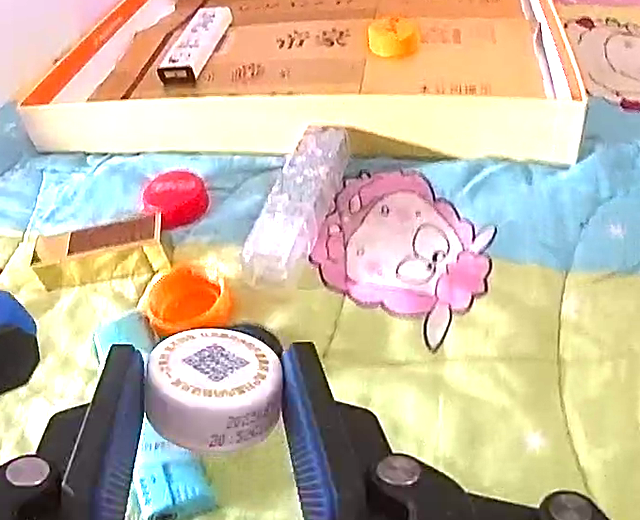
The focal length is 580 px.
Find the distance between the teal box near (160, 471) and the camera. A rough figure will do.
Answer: ~163 millimetres
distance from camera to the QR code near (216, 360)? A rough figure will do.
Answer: ~121 millimetres
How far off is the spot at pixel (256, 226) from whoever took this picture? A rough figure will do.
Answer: ~225 millimetres
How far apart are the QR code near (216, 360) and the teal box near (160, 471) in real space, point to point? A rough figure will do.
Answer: ~66 millimetres
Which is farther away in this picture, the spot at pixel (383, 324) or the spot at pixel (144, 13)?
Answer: The spot at pixel (144, 13)
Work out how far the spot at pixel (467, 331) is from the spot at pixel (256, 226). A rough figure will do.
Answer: ~90 millimetres
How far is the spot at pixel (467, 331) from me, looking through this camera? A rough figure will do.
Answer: ~199 millimetres
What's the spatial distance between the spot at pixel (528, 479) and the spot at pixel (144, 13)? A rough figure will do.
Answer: ~413 millimetres
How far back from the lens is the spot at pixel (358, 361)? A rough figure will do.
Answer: ~197 millimetres
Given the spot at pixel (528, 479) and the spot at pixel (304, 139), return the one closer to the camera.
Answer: The spot at pixel (528, 479)
